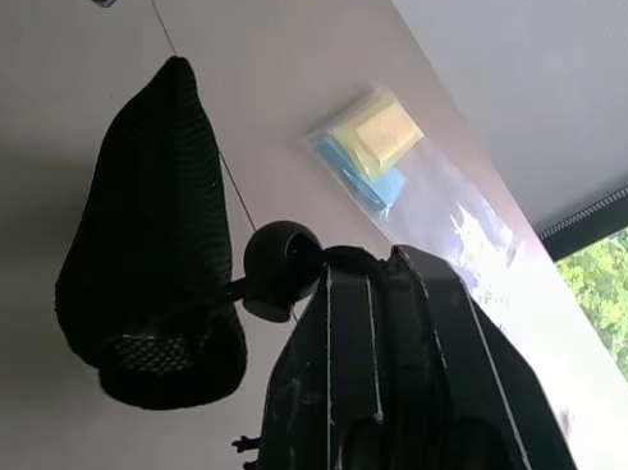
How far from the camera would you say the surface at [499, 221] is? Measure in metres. 0.472 metres
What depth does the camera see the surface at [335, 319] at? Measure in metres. 0.071 metres
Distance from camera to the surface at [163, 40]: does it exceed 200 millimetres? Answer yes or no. yes
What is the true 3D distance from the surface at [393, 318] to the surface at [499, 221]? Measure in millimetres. 433 millimetres
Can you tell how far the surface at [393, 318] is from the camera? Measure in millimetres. 72 millimetres
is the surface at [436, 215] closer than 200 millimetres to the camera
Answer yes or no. no
